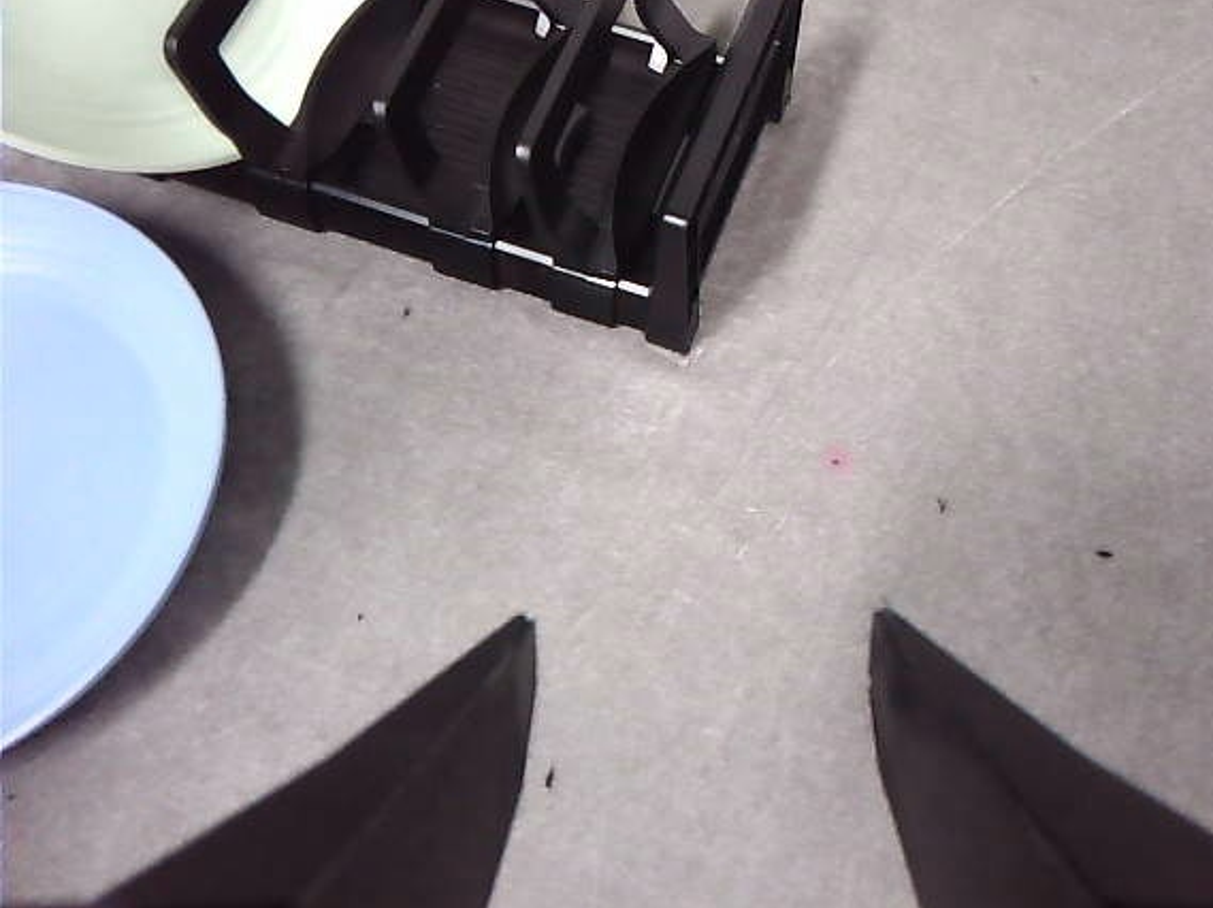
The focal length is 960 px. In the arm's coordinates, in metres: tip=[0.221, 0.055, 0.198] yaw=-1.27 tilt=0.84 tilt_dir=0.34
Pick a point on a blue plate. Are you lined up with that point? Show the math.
Blue plate: pixel (84, 461)
Going straight down, the gripper lands at: (718, 792)
Error right in the picture: about -0.206 m
Error up in the picture: about 0.098 m
Picture right, in the arm's axes = (cos(yaw), sin(yaw)) = (cos(-1.27), sin(-1.27)) = (0.296, -0.955)
Picture up, in the arm's axes = (-sin(yaw), cos(yaw)) = (0.955, 0.296)
Move = error right * picture right + error up * picture up = -0.206 * (0.296, -0.955) + 0.098 * (0.955, 0.296) = (0.033, 0.226) m
Target = tip + move = (0.221, 0.055) + (0.033, 0.226) = (0.254, 0.281) m
Distance to move = sqrt(0.033^2 + 0.226^2) = 0.228 m
Lined up (within 0.02 m)? 0.228 >= 0.02, so no
